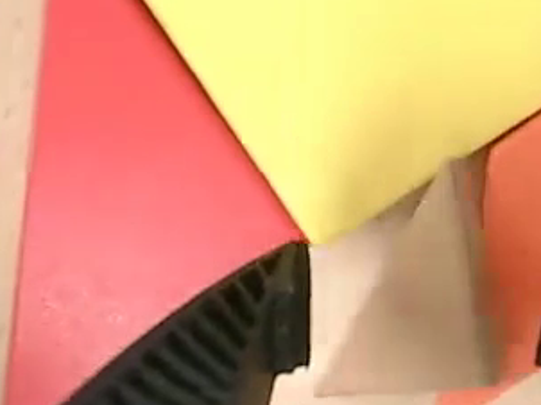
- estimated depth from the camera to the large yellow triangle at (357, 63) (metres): 0.13
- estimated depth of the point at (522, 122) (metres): 0.13
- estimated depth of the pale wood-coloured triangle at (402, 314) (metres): 0.14
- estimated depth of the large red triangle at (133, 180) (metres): 0.14
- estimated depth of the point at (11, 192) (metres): 0.15
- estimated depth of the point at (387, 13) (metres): 0.13
